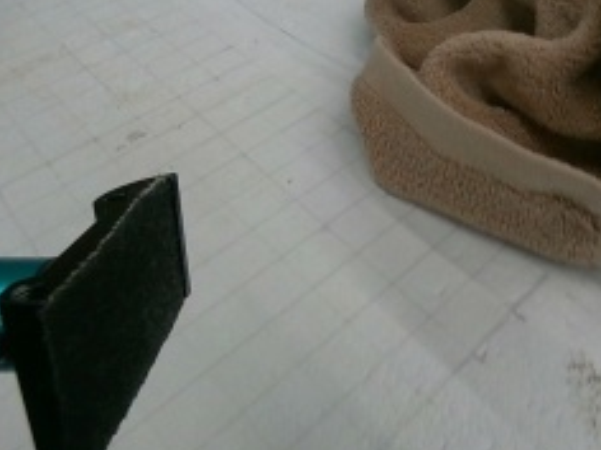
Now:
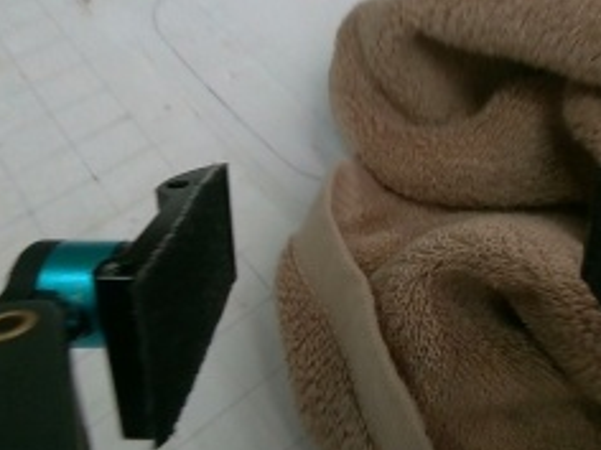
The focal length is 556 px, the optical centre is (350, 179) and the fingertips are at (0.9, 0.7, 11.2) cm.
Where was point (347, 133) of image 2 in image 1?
[381, 30]
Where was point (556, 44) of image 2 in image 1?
out of view
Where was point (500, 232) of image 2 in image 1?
[480, 33]
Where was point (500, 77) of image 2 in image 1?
out of view
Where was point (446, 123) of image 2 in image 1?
[444, 17]
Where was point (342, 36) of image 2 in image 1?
out of view
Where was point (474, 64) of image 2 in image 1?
out of view
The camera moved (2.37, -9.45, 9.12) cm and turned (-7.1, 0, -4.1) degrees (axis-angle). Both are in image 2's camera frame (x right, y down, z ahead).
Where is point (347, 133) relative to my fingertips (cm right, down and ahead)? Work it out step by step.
In image 1: (381, 30)
Lens distortion: small
With the camera's turn undone = (381, 30) rotated by (7.1, 0, 4.1) degrees = (396, -44)
Shift in y = -44 − 133 = -177 px
Pixels from centre = -44 − 179 = -223 px
Depth = (focal length × move down − pixels from centre × move ahead) ÷ shift = (556 × (-9.45) − (-223) × 9.12) ÷ (-177) = (-5254.2 − (-2033.76)) ÷ (-177) = -3220.44 ÷ (-177) = 18.2 cm
Right of the camera = (x − centre x) × depth ÷ focal length = (347 − 350) × 18.2 ÷ 556 = -0.1 cm
Down from the camera = (y − centre y) × depth ÷ focal length = (133 − 179) × 18.2 ÷ 556 = -1.5 cm
Offset = (right, down, depth) − fingertips = (-0.1, -1.5, 18.2) − (0.9, 0.7, 11.2) = (-1.0, -2.2, 7.0) cm
Would the fingertips close on that exact spot? no
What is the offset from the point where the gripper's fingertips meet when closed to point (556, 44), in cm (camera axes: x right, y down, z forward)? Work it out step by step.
In image 1: out of view, so can't triangulate
Estimated depth ≈ 13.9 cm
Right of the camera = (x − centre x) × depth ÷ focal length = (556 − 350) × 13.9 ÷ 556 = 5.2 cm
Down from the camera = (y − centre y) × depth ÷ focal length = (44 − 179) × 13.9 ÷ 556 = -3.4 cm
Offset = (right, down, depth) − fingertips = (5.2, -3.4, 13.9) − (0.9, 0.7, 11.2) = (4.3, -4.1, 2.7) cm
Would the fingertips close on that exact spot? no
